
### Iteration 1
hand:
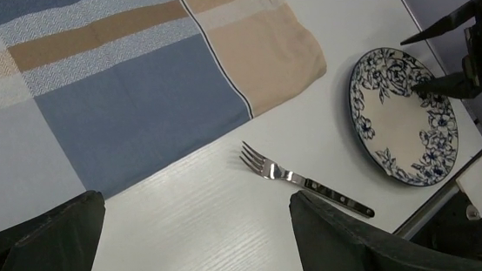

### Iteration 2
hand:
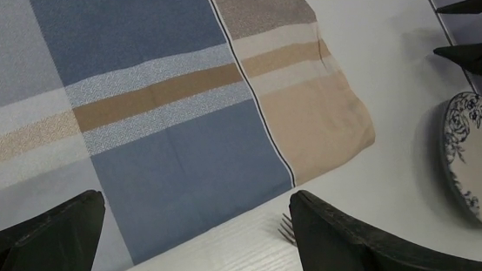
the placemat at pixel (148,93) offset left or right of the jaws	6.3 centimetres to the left
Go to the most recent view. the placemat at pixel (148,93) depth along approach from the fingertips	21.5 centimetres
